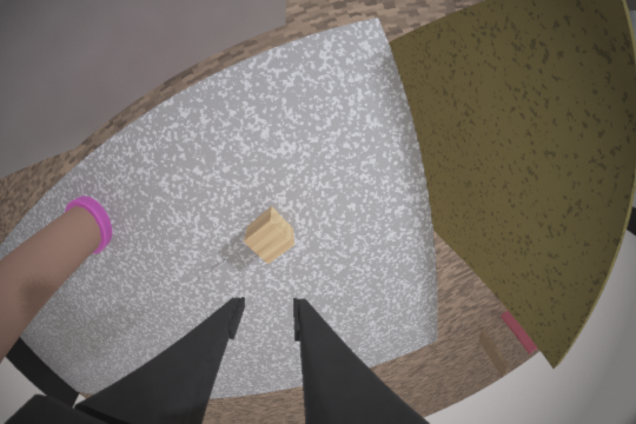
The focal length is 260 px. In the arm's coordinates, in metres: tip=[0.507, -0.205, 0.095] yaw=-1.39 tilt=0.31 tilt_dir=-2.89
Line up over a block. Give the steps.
Block: at (270, 236)
Where the gripper would land: (275, 188)
Gap right in the picture ≈ -0.005 m
Gap up in the picture ≈ -0.041 m
Picture right, in the arm's axes = (cos(yaw), sin(yaw)) = (cos(-1.39), sin(-1.39)) = (0.180, -0.984)
Picture up, in the arm's axes = (-sin(yaw), cos(yaw)) = (0.984, 0.180)
Move = gap right · picture right + gap up · picture up = -0.005 · (0.180, -0.984) + (-0.041) · (0.984, 0.180) = (-0.041, -0.002) m
Goal = tip + move = (0.507, -0.205) + (-0.041, -0.002) = (0.466, -0.207) m
Length of the move = √((-0.041)² + (-0.002)²) = 0.041 m
Lined up to begin with (within 0.02 m)? 0.041 ≥ 0.02, so no
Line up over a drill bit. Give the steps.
Drill bit: at (213, 269)
Where the gripper would land: (275, 188)
Gap right in the picture ≈ -0.089 m
Gap up in the picture ≈ -0.114 m
Picture right, in the arm's axes = (cos(yaw), sin(yaw)) = (cos(-1.39), sin(-1.39)) = (0.180, -0.984)
Picture up, in the arm's axes = (-sin(yaw), cos(yaw)) = (0.984, 0.180)
Move = gap right · picture right + gap up · picture up = -0.089 · (0.180, -0.984) + (-0.114) · (0.984, 0.180) = (-0.128, 0.067) m
Goal = tip + move = (0.507, -0.205) + (-0.128, 0.067) = (0.379, -0.138) m
Length of the move = √((-0.128)² + 0.067²) = 0.144 m
Lined up to begin with (within 0.02 m)? 0.144 ≥ 0.02, so no
